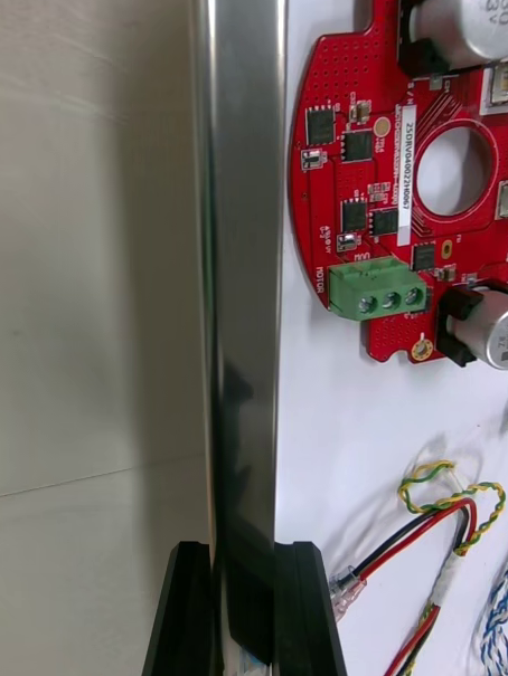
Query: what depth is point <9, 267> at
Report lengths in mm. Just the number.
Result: 97
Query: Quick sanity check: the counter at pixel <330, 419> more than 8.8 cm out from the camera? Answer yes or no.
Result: Yes.
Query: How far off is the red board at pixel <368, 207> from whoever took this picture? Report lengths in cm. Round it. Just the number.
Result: 13
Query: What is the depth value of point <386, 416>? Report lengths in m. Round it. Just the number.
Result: 0.16
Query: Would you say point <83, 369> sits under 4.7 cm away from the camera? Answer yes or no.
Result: No.
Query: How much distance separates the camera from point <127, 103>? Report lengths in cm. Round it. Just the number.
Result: 9
